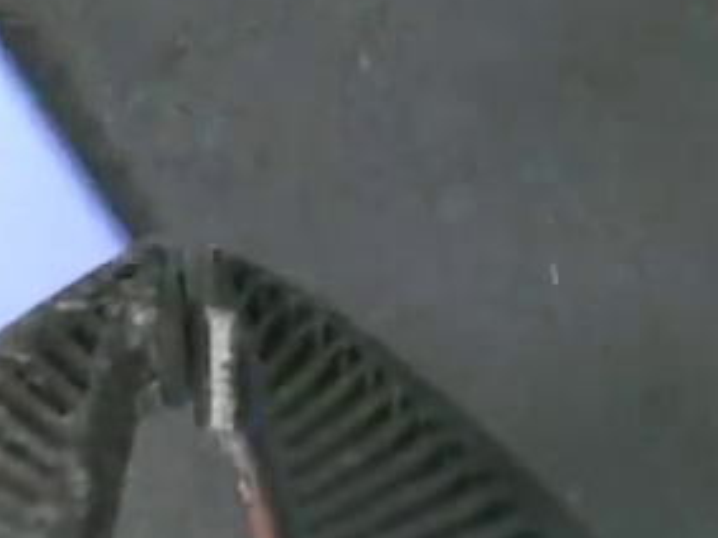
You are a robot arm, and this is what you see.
### Of the two, the point at column 143, row 196 and the point at column 82, row 442, which one is farther back?
The point at column 143, row 196

### From this vantage point, how far off is the point at column 381, row 64, in m?
0.184 metres

### Less than 0.4 metres between the lens and the point at column 587, row 503? True or false?
True

### Of the point at column 518, row 39 and the point at column 584, row 470, which sits deeper in the scene?
The point at column 584, row 470

